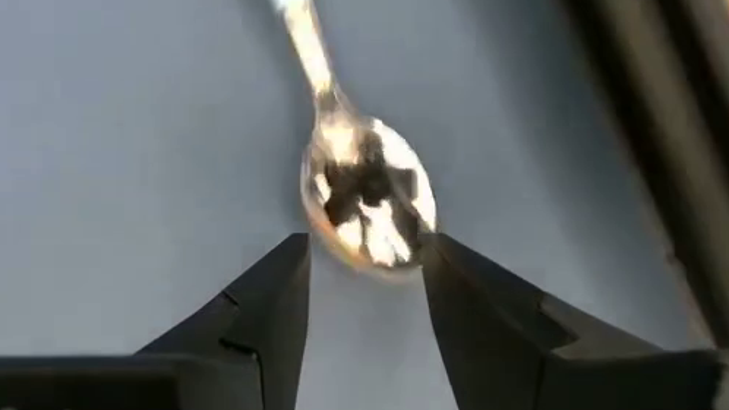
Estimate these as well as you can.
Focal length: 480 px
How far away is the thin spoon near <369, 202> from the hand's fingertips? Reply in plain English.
The thin spoon near <369, 202> sits 15mm from the gripper's fingertips.
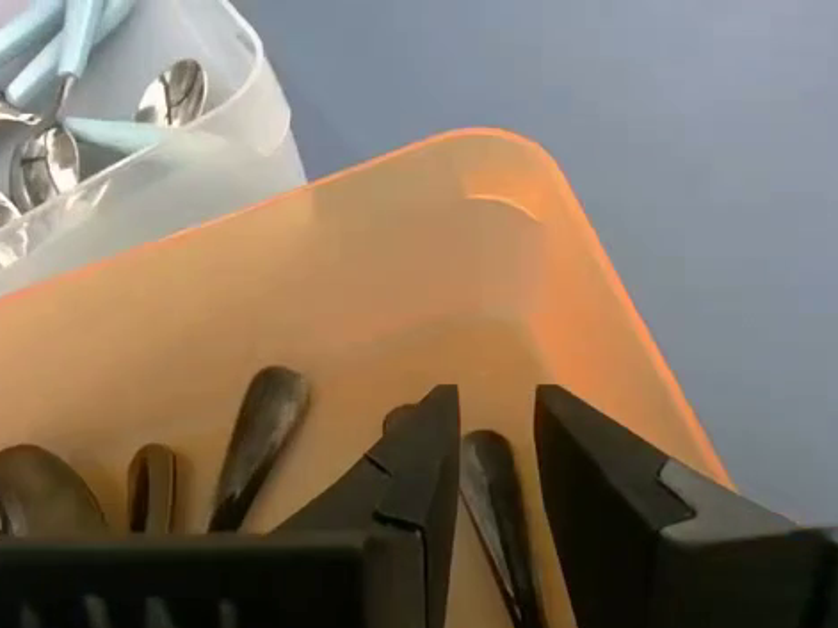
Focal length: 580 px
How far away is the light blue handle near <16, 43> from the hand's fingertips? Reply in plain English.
The light blue handle near <16, 43> sits 293mm from the gripper's fingertips.
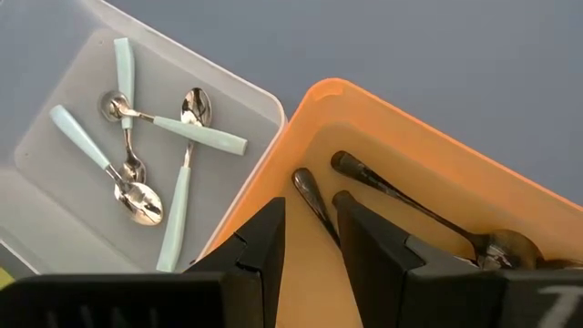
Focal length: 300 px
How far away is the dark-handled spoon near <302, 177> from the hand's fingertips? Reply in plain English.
The dark-handled spoon near <302, 177> sits 126mm from the gripper's fingertips.
